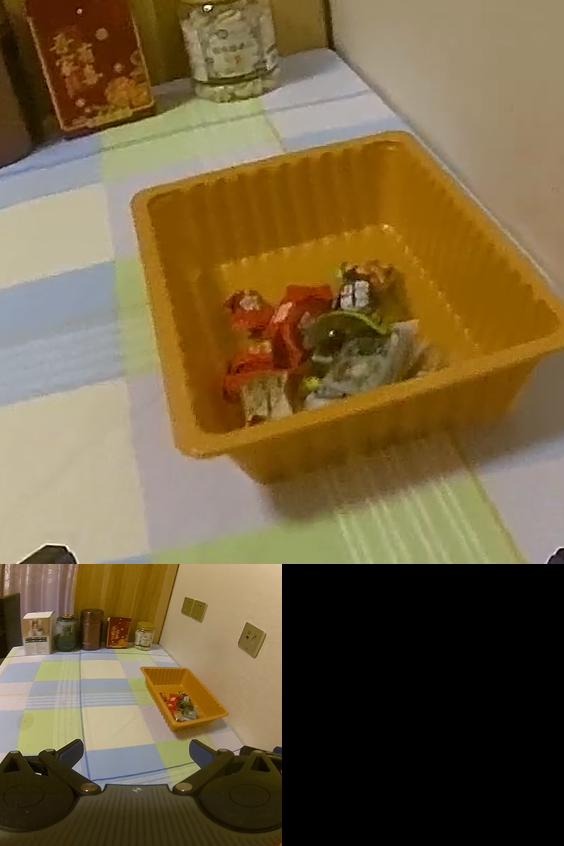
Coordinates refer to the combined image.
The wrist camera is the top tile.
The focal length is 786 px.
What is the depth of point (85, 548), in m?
0.40
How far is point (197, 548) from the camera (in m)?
0.39
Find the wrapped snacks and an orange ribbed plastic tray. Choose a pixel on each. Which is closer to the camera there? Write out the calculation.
Wrapped snacks: at (320, 342), depth ~ 46.4 cm
Orange ribbed plastic tray: at (209, 232), depth ~ 56.4 cm
Comparison: 46.4 < 56.4
Closer: wrapped snacks
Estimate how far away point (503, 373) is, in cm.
39.0
